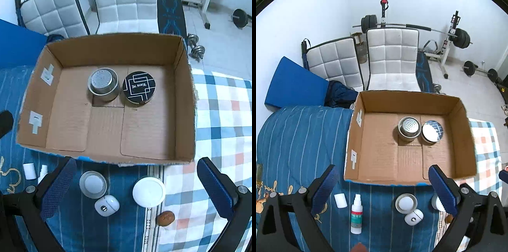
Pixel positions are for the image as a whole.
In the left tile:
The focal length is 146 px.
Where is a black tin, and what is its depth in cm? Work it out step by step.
Location: (139, 87)
Opposite edges: (122, 82), (154, 93)
Size in the image = sqrt((154 - 122)^2 + (93 - 82)^2) = 34 px
Actual size: about 7.3 cm
Depth = focal length * actual size / size in the image = 146 * 7.3 / 34 = 31.3 cm
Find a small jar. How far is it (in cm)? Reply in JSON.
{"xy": [93, 184], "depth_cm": 27.5}
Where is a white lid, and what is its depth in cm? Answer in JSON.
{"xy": [149, 191], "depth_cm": 25.6}
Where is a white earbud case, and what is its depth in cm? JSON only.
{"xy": [107, 205], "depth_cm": 26.4}
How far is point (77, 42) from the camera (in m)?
0.28
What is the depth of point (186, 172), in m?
0.29
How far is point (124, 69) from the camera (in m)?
0.36
